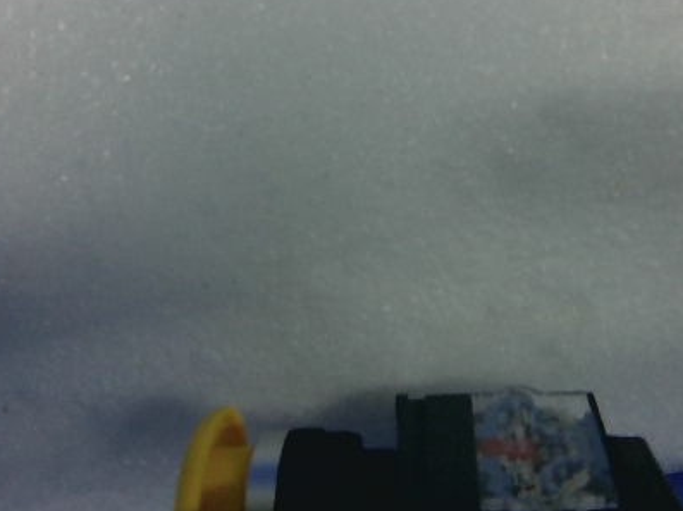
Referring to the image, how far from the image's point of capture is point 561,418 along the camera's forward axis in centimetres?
14.7

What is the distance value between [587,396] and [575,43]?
2.70 inches

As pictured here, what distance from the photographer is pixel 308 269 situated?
170 mm

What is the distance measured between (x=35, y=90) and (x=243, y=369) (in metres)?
0.071

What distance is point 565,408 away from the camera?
149 mm

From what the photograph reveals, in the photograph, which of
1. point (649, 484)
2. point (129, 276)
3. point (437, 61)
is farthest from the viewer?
point (129, 276)

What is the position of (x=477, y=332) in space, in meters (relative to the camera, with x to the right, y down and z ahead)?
(0.029, 0.017, 0.170)

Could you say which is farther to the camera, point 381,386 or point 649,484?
point 381,386

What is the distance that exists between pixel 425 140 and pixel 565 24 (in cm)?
3.6

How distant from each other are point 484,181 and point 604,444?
0.182 ft

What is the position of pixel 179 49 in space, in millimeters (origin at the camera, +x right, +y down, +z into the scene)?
(-32, -41, 159)

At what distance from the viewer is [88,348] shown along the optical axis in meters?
0.181

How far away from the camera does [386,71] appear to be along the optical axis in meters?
0.156

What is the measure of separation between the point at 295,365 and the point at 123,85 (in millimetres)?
68

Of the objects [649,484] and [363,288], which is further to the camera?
[363,288]

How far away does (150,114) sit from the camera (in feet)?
0.538

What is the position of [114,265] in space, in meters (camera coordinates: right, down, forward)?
(-0.047, 0.002, 0.175)

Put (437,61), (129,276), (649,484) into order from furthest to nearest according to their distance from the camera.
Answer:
(129,276), (437,61), (649,484)

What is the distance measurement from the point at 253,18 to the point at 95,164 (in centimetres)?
4.5

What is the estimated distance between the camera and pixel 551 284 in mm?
165

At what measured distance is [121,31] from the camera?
0.523 feet

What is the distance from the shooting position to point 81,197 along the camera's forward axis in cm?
17.1
